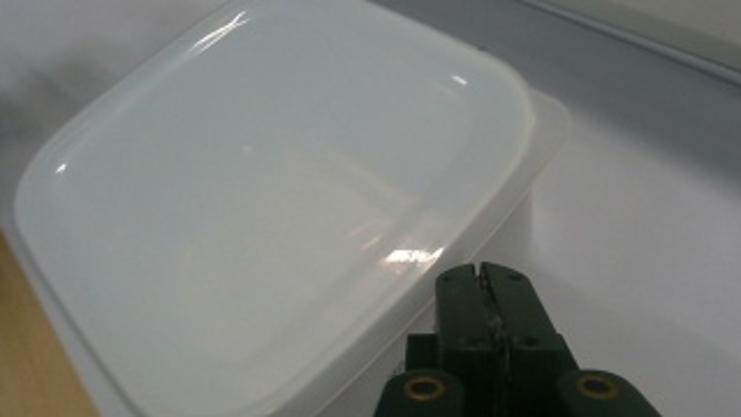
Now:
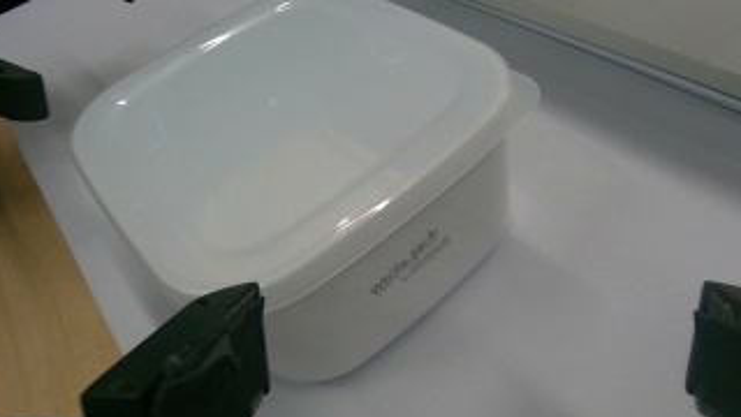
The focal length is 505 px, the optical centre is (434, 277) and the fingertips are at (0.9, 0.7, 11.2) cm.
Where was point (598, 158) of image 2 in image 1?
[619, 162]
